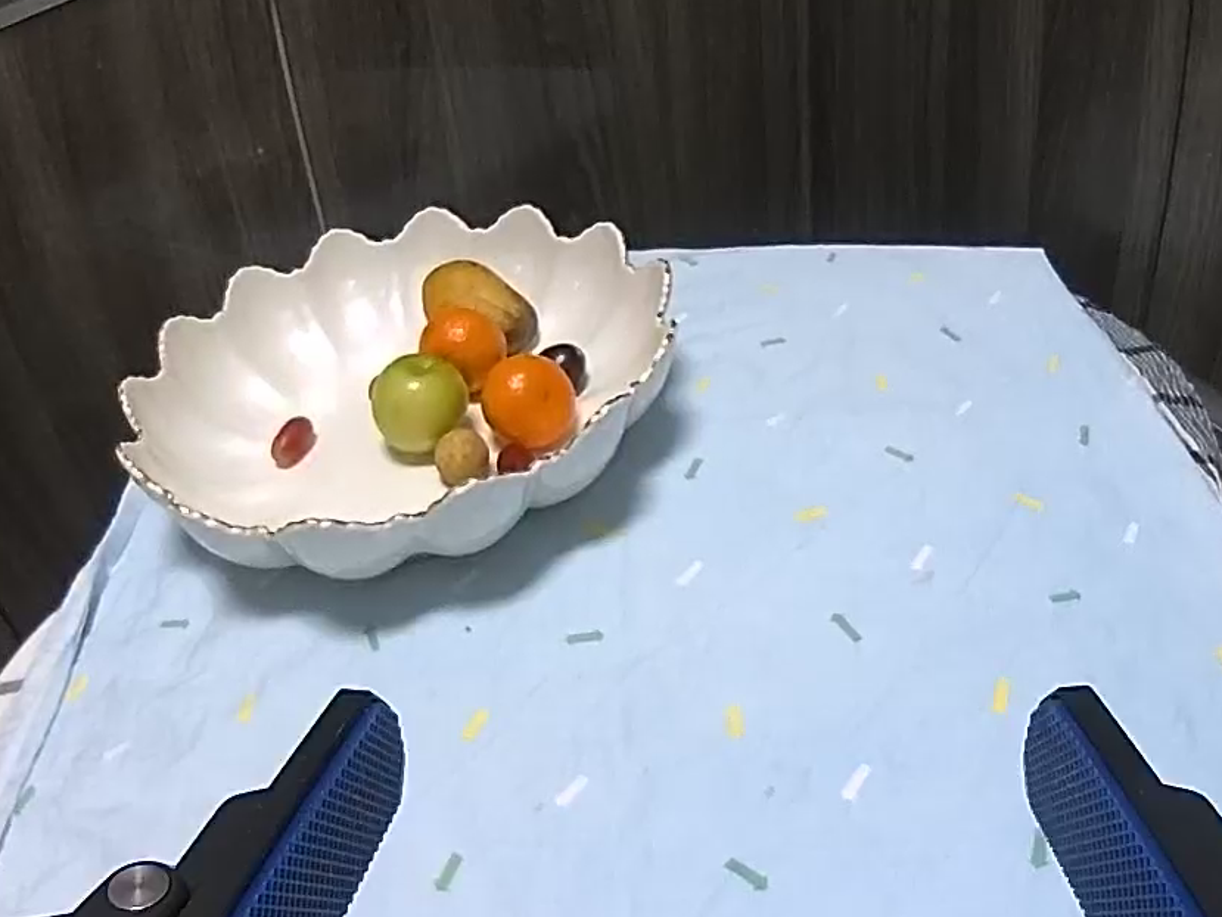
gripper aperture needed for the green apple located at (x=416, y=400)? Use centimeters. 4.9 centimeters or so.
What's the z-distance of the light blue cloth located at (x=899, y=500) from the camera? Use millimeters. The depth is 401 millimeters.
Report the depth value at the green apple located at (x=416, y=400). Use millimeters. Somewhere near 411 millimeters.
